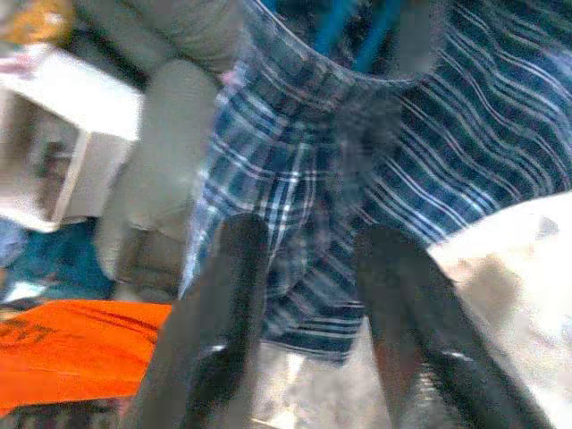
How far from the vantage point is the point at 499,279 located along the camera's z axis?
0.75 metres

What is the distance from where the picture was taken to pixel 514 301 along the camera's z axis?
718 millimetres

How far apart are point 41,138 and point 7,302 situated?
458 mm

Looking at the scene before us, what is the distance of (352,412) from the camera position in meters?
0.87

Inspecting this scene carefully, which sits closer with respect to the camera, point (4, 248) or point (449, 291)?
point (449, 291)

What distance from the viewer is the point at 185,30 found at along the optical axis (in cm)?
96.9

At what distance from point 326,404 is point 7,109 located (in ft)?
3.39

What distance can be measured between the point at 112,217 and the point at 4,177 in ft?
1.04

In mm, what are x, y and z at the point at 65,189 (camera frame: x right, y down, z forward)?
(-548, -59, 883)

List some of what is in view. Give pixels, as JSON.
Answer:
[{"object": "shirt", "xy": [402, 161]}]

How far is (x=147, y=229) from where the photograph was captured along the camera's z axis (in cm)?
83.6

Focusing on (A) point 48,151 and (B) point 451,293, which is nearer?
(B) point 451,293

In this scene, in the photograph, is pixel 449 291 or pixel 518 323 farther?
pixel 518 323

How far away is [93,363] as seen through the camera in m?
0.75

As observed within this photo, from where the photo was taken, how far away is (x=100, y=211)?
3.332 feet

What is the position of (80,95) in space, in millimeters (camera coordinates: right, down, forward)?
(-503, -285, 869)

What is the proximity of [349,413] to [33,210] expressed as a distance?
3.126 ft

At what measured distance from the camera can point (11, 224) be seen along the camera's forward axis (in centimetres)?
99.3
